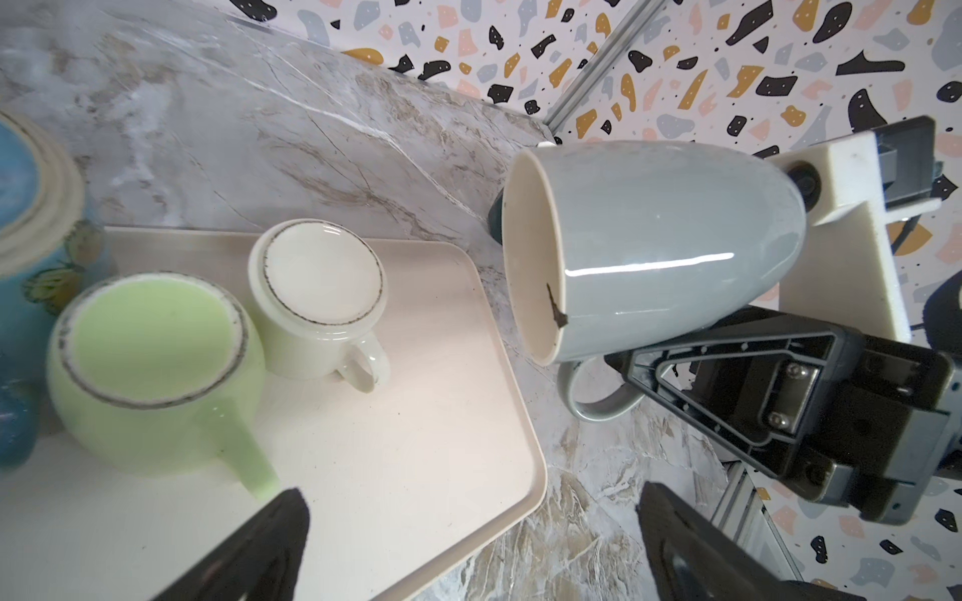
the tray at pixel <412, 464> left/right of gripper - left
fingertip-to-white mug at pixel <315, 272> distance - 164 mm
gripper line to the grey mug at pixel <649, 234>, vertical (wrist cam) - up: 61 mm
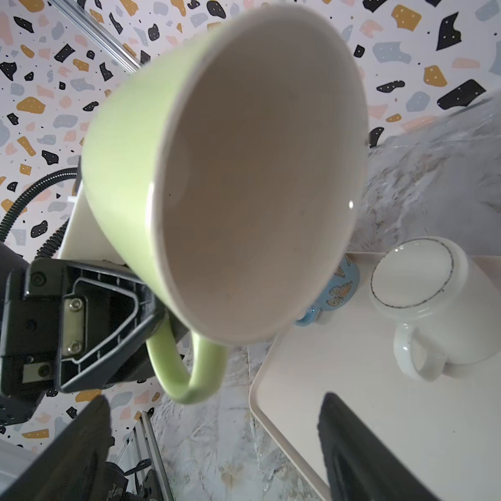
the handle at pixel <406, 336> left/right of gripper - right
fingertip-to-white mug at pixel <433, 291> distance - 220 mm
